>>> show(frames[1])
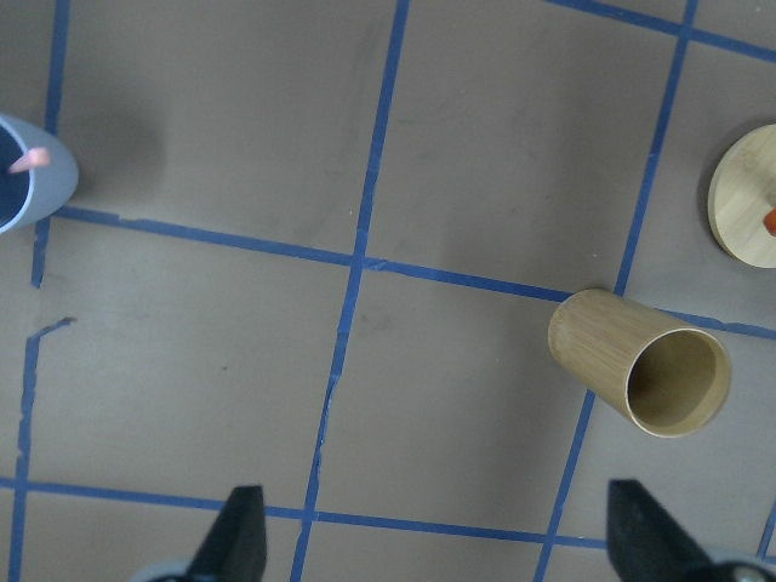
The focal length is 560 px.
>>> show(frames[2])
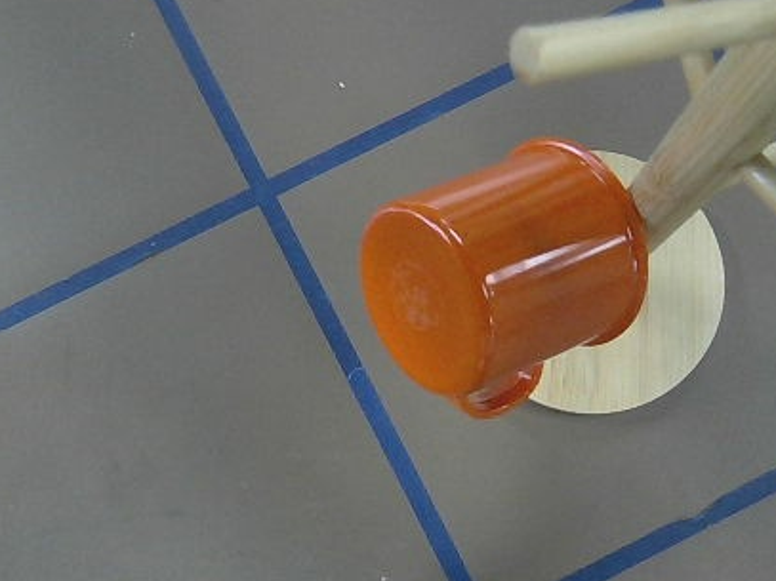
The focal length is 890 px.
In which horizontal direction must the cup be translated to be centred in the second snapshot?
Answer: left
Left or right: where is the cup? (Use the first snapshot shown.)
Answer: right
